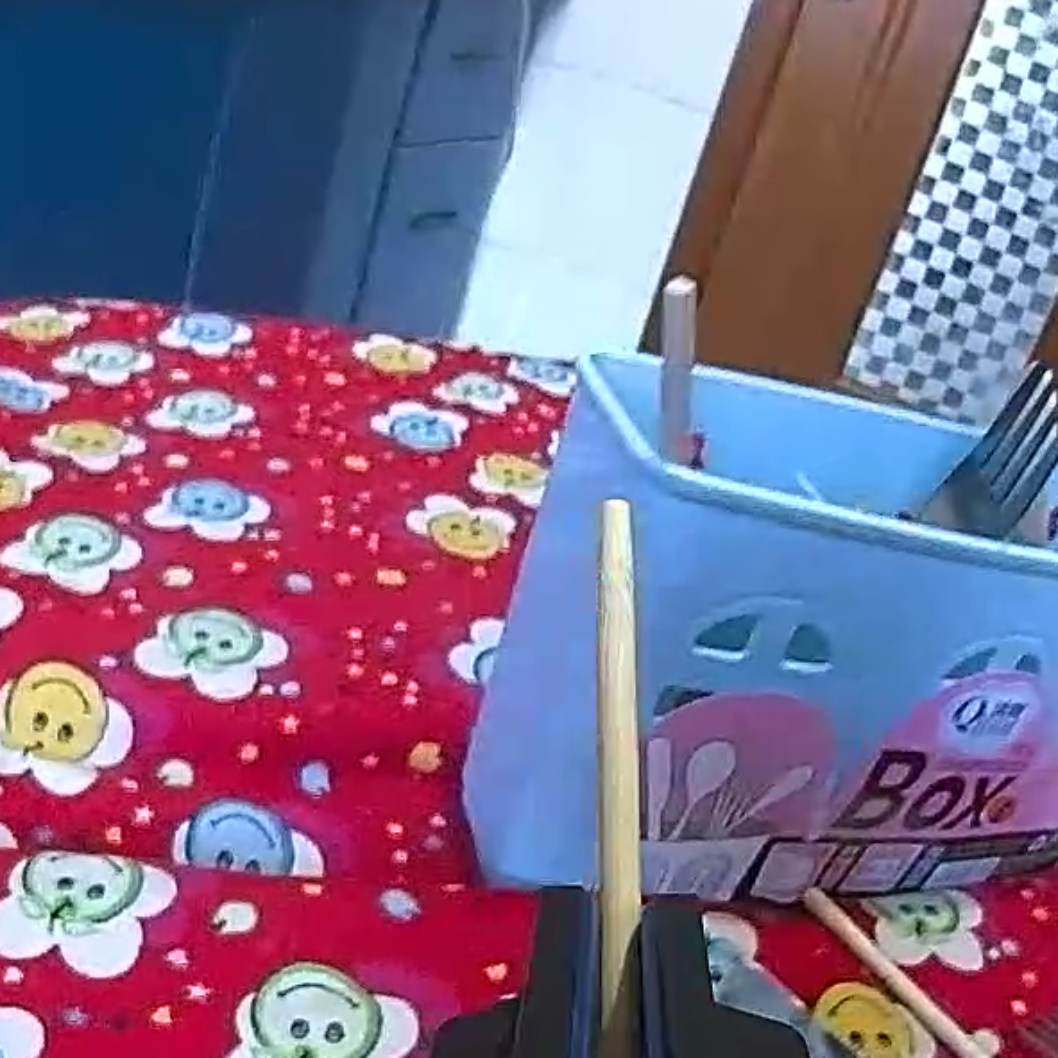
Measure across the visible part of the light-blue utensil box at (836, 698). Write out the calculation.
Real size: about 12.7 cm
Endpoints: (791, 900), (901, 409)
Apparent size = sqrt((901 - 791)^2 + (900 - 409)^2) = 503 px
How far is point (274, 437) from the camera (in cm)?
38.8
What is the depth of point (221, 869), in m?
0.225
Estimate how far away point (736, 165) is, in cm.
149.1
